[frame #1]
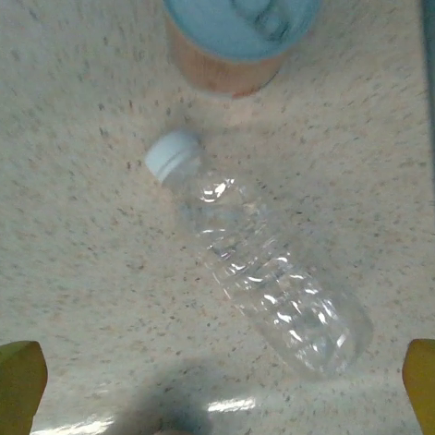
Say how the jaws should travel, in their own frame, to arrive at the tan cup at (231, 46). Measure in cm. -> 0.4 centimetres right / 7.3 centimetres up / 11.8 centimetres forward
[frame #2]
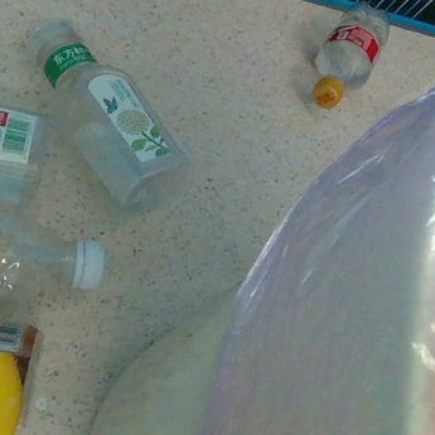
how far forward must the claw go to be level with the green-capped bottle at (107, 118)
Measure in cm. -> Roughly 26.5 centimetres
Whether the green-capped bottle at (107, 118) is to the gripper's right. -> No
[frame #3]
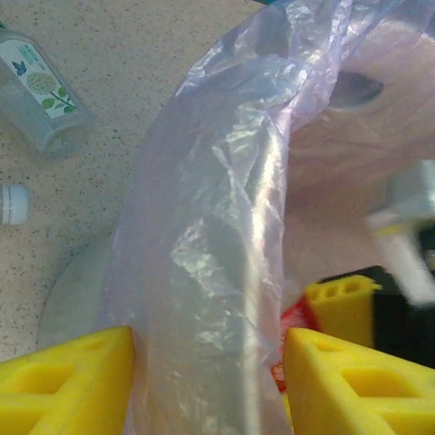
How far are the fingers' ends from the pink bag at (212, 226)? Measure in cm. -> Roughly 4.3 centimetres
